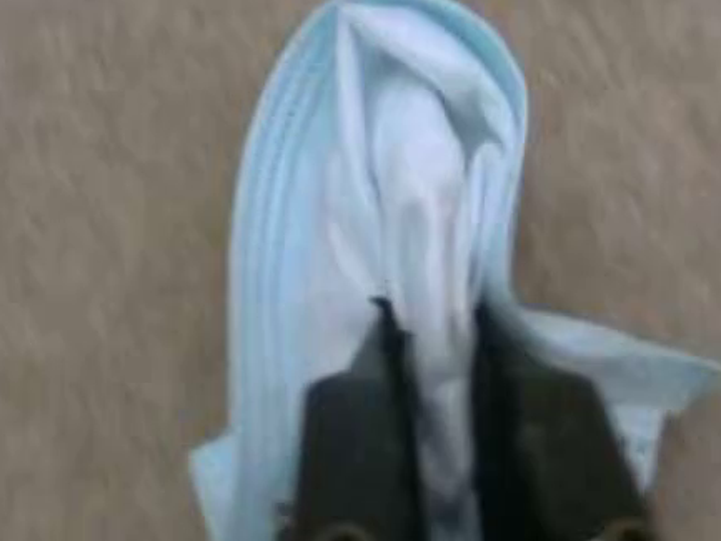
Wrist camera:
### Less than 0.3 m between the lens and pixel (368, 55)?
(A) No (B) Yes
B

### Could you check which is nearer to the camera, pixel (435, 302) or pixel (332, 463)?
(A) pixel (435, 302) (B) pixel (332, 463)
B

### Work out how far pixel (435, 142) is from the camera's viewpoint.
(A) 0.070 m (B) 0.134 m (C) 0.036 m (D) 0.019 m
B

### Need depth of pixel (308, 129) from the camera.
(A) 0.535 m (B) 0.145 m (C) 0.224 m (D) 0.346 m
B

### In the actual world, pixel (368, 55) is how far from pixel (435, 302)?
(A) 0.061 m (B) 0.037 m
B

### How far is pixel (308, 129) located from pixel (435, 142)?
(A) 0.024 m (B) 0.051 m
A

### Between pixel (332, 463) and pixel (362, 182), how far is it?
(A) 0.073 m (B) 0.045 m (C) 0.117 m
B

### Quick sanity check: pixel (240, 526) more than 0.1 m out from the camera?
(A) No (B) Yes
B

